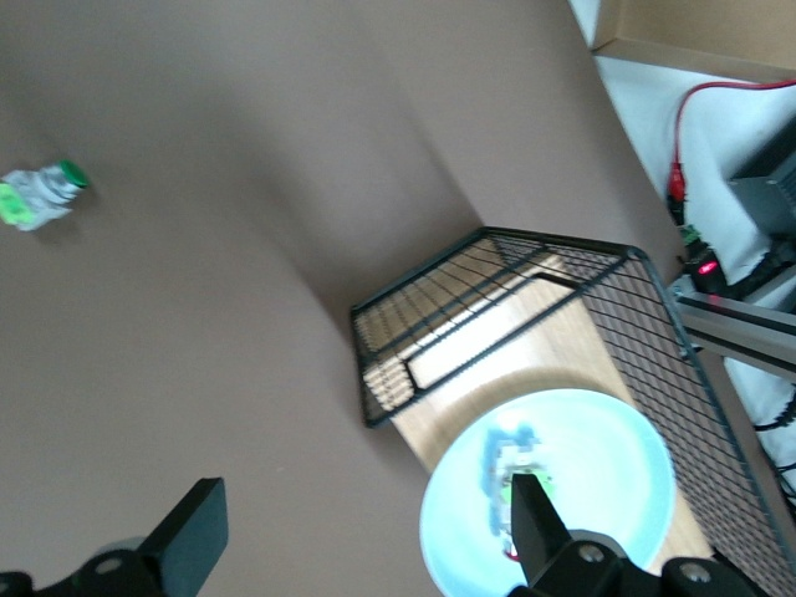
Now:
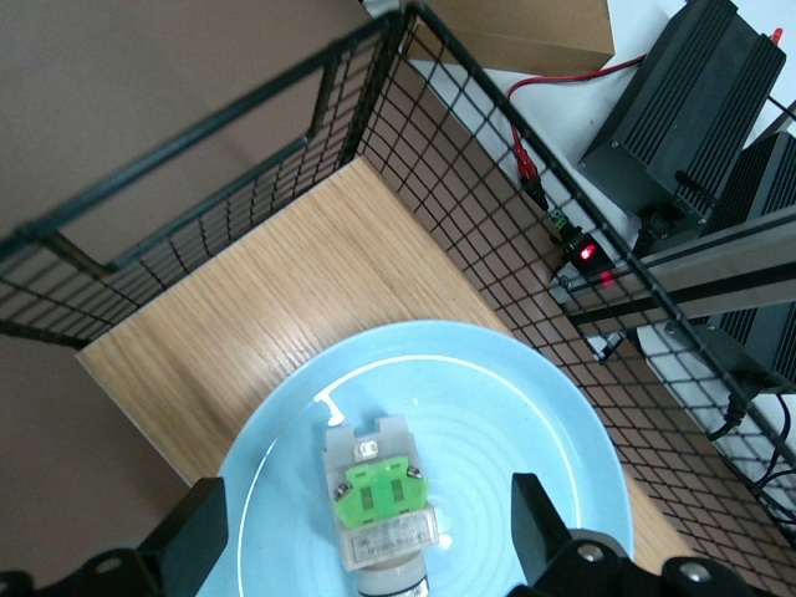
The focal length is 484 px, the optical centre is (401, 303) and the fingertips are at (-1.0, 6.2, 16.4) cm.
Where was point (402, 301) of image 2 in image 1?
[559, 361]
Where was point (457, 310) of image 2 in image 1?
[594, 369]
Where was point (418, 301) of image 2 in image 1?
[569, 362]
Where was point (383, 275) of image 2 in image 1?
[551, 343]
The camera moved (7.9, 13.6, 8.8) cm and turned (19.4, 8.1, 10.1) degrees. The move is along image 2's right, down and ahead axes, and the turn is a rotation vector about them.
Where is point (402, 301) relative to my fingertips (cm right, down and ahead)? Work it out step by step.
In image 1: (559, 361)
Lens distortion: small
Without the rotation = (559, 361) rotated by (-19.4, -8.1, -10.1) degrees = (520, 509)
Disparity in y = 509 - 301 = 208 px
Pixels from centre = 509 - 303 = 206 px
Depth = (focal length * move down - pixels from centre * move ahead) / disparity = (484 * 13.6 - 206 * 8.8) / 208 = (6582.4 - 1812.8) / 208 = 4769.6 / 208 = 22.9 cm
Right of the camera = (x - centre x) * depth / focal length = (402 - 401) * 22.9 / 484 = 0.0 cm
Down from the camera = (y - centre y) * depth / focal length = (301 - 303) * 22.9 / 484 = -0.1 cm
From the fingertips = (right, down, depth) - fingertips = (0.0, -0.1, 22.9) - (-1.0, 6.2, 16.4) = (1.0, -6.3, 6.5) cm
Between the fingers? no
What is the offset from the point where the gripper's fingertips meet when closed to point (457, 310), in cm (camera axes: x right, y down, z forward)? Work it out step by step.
In image 1: (594, 369)
Lens distortion: small
Without the rotation = (594, 369) rotated by (-19.4, -8.1, -10.1) degrees = (556, 510)
Disparity in y = 510 - 310 = 200 px
Pixels from centre = 510 - 303 = 207 px
Depth = (focal length * move down - pixels from centre * move ahead) / disparity = (484 * 13.6 - 207 * 8.8) / 200 = (6582.4 - 1821.6) / 200 = 4760.8 / 200 = 23.8 cm
Right of the camera = (x - centre x) * depth / focal length = (457 - 401) * 23.8 / 484 = 2.8 cm
Down from the camera = (y - centre y) * depth / focal length = (310 - 303) * 23.8 / 484 = 0.3 cm
From the fingertips = (right, down, depth) - fingertips = (2.8, 0.3, 23.8) - (-1.0, 6.2, 16.4) = (3.8, -5.9, 7.4) cm
Between the fingers? no
